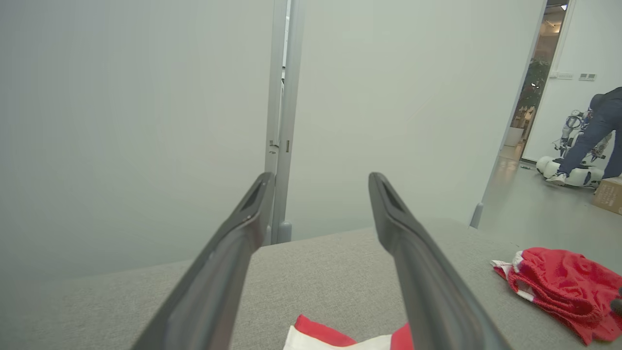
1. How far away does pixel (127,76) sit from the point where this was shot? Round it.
47cm
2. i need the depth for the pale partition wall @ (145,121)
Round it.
51cm
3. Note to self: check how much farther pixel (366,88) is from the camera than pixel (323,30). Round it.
10cm
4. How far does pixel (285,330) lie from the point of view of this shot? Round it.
27cm
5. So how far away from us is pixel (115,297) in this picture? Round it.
29cm
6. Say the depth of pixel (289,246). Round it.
44cm
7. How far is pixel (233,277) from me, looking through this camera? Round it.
7cm
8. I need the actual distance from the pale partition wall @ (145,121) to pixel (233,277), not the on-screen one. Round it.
57cm
